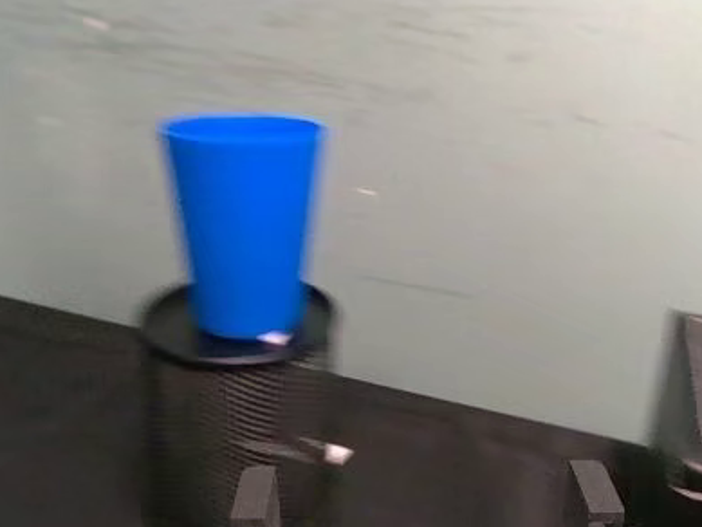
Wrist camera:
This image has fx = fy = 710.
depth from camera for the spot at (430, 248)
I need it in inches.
around 27.1 inches
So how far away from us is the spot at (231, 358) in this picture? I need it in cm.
around 26.9 centimetres
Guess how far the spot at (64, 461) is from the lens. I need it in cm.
around 36.3 centimetres
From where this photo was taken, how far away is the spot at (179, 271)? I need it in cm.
around 83.2 centimetres
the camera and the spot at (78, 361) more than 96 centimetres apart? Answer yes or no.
no
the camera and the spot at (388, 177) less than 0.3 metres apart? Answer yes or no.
no
